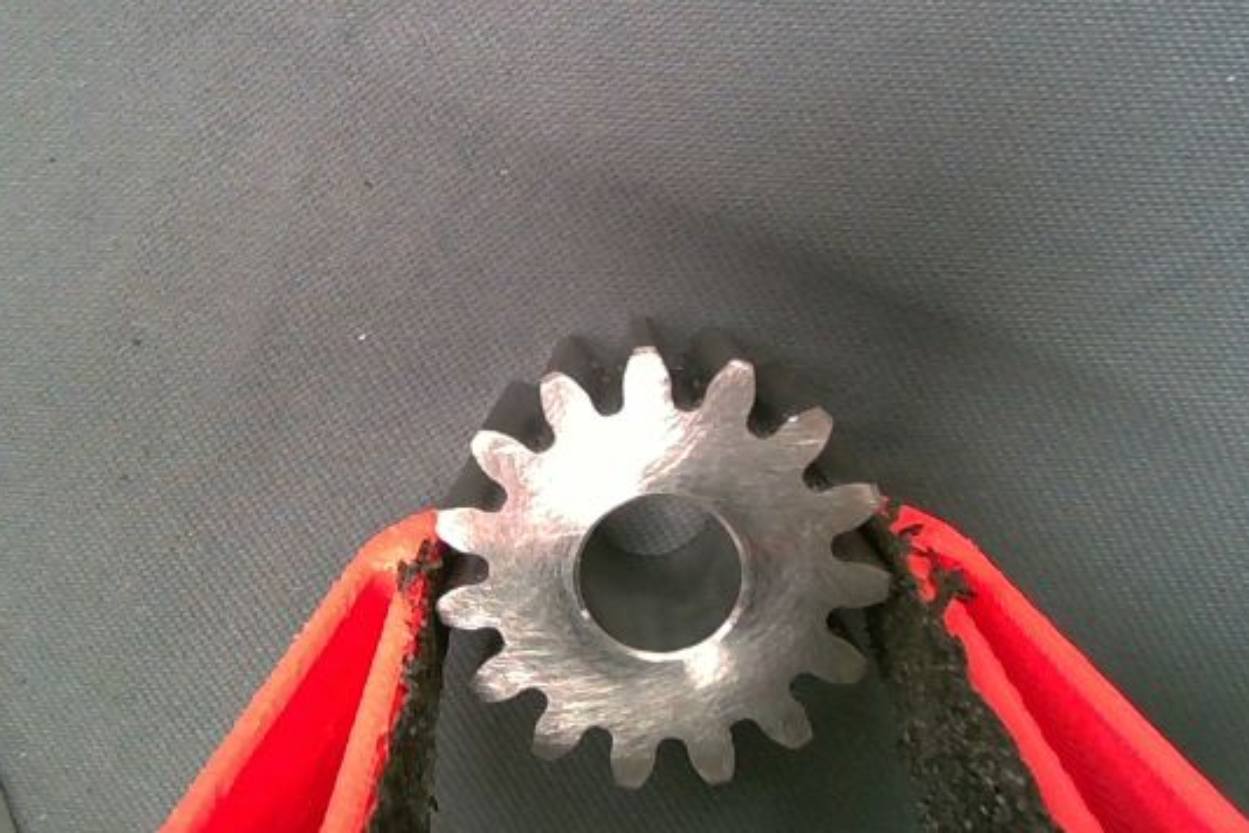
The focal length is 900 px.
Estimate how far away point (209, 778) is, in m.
0.06
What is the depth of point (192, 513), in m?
0.11
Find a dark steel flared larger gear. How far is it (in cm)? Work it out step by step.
Location: (646, 696)
Endpoints: (657, 354), (668, 737)
Size in the image = √((668 - 657)² + (737 - 354)²) = 383 px
Actual size ≈ 3.5 cm
Depth = focal length · actual size / size in the image = 900 · 3.5 / 383 = 8.2 cm
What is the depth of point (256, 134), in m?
0.10
